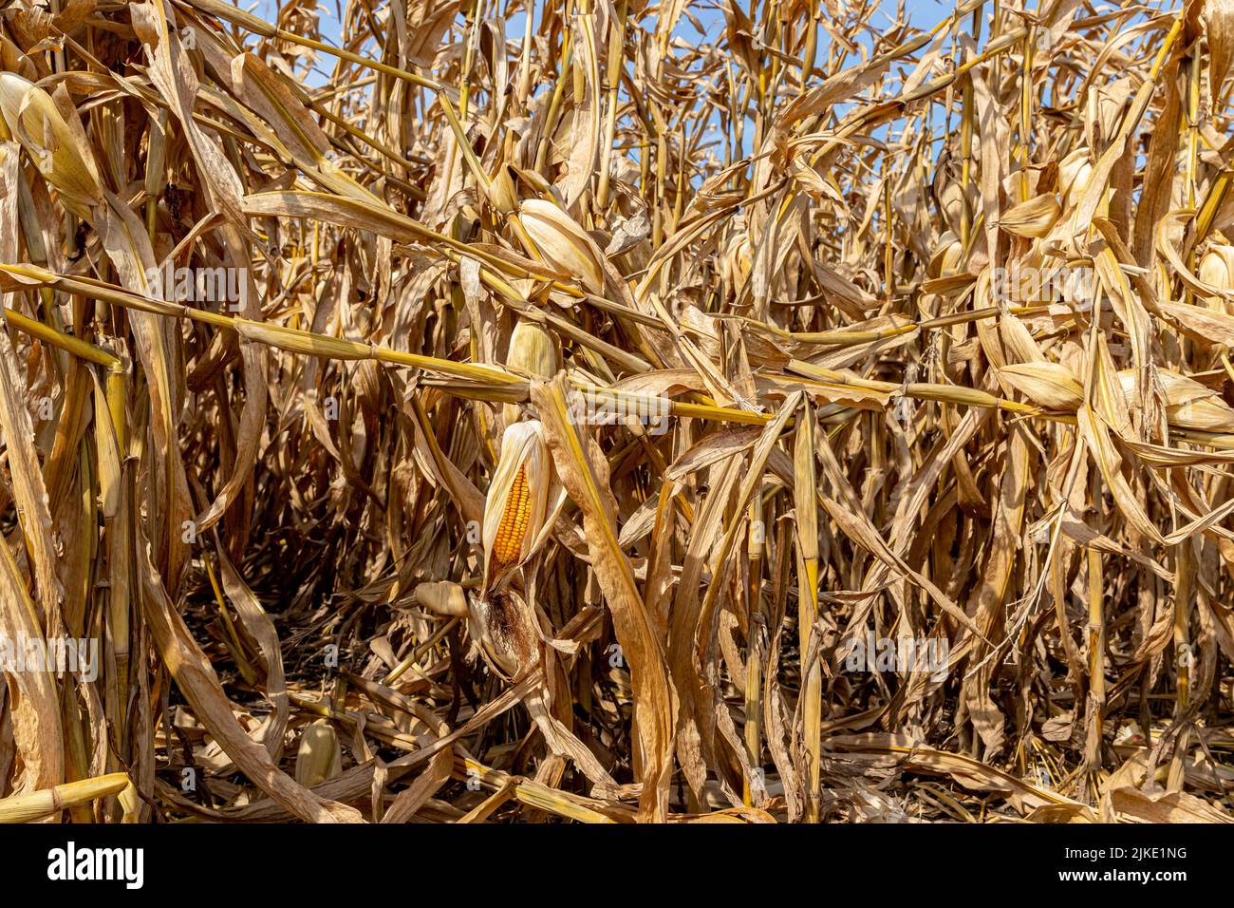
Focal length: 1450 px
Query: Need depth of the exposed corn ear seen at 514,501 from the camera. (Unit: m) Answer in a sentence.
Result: The distance between the lens and the exposed corn ear seen at 514,501 is 1.72 m.
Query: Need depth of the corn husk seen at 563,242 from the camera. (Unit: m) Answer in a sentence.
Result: The distance between the lens and the corn husk seen at 563,242 is 1.90 m.
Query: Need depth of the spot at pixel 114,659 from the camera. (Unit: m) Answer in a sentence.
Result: The distance between the lens and the spot at pixel 114,659 is 1.87 m.
